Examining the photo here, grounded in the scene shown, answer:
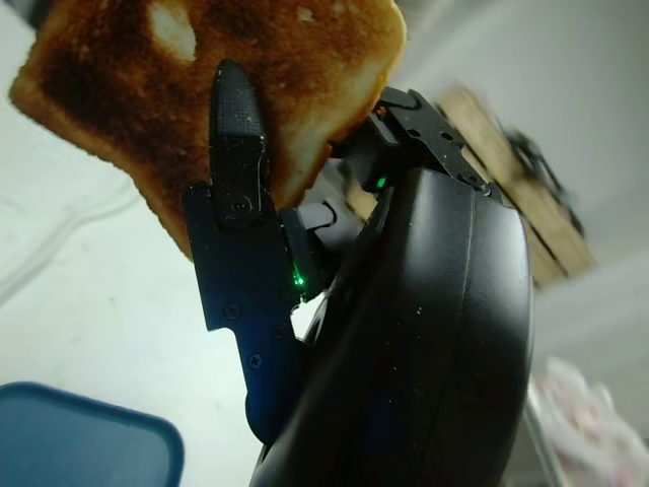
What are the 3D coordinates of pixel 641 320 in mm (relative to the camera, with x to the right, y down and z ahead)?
(3395, 848, 3040)

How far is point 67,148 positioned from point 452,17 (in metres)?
3.707

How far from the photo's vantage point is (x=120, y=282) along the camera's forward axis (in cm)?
32.5

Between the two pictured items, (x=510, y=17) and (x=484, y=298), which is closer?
(x=484, y=298)

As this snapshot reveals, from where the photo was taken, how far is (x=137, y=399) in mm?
276

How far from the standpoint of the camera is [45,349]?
0.248m

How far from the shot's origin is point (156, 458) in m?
0.256

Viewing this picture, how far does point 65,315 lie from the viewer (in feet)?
0.894

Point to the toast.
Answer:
(204, 91)

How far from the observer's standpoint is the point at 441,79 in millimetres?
3090

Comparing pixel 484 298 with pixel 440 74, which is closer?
pixel 484 298

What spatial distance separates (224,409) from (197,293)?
0.457ft

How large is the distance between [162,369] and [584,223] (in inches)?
159.05

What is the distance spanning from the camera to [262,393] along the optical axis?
0.227 feet

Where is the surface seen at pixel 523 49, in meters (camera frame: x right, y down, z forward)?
(1.962, -1.768, 2.805)

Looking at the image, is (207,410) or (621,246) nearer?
(207,410)

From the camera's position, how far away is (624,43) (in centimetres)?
254.2

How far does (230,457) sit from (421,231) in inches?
13.47
